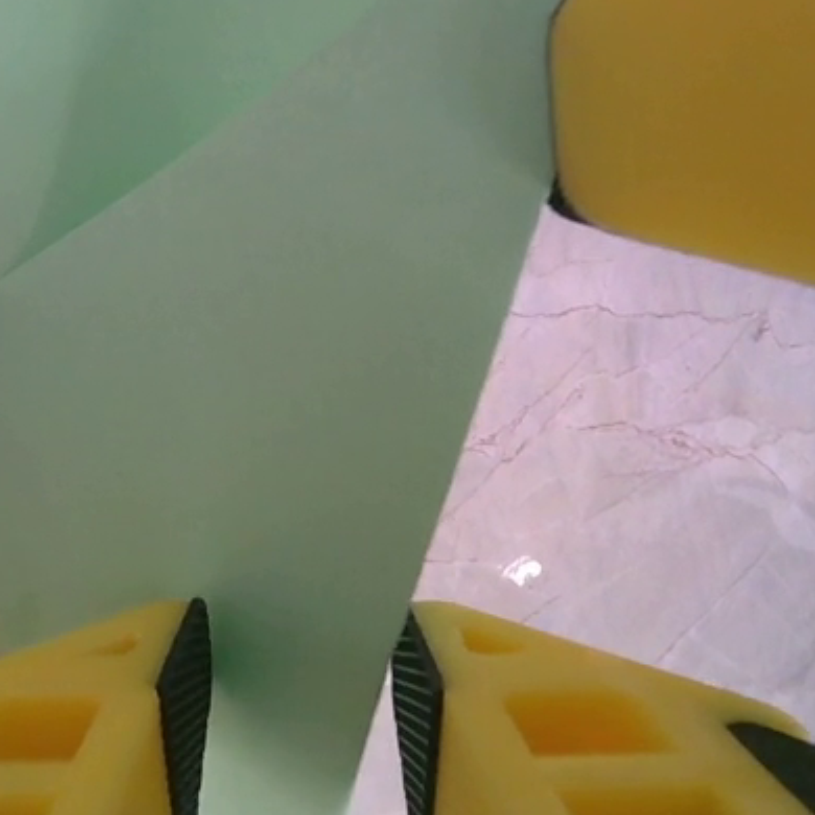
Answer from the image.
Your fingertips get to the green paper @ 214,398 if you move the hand one centimetre left, three centimetres up and one centimetre forward.
